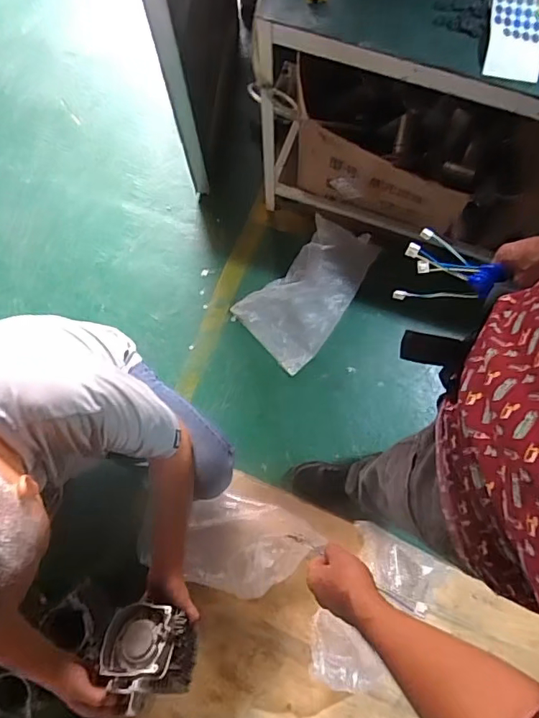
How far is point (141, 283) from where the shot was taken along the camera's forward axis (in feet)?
5.175

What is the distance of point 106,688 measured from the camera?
0.790m

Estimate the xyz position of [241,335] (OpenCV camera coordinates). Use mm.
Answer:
(-86, -73, 1508)

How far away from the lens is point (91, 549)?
1330 millimetres

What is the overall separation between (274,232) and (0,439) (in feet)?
3.813

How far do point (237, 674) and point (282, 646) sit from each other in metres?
0.122

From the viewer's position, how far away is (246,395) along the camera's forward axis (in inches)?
57.43

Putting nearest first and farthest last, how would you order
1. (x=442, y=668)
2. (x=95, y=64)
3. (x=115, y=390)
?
1. (x=442, y=668)
2. (x=115, y=390)
3. (x=95, y=64)

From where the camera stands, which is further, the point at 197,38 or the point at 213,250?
the point at 197,38

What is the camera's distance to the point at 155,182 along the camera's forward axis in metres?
1.671

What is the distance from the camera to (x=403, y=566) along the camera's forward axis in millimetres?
1140

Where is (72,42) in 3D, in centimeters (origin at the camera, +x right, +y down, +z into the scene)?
(-75.2, -121.4, 185.5)

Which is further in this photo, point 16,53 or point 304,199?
point 16,53

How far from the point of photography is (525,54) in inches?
35.77

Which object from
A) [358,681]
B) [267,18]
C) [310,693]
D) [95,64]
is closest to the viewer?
[267,18]

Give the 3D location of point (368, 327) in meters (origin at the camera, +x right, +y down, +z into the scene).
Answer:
(0.311, -0.098, 1.523)

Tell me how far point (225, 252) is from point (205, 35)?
89.6 centimetres

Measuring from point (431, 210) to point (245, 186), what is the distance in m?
0.748

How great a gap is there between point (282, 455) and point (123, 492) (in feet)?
1.567

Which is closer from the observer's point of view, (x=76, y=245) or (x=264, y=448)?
(x=264, y=448)

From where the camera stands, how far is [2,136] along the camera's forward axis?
170.6 centimetres

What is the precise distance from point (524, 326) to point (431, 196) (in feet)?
3.251

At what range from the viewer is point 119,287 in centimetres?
157.2
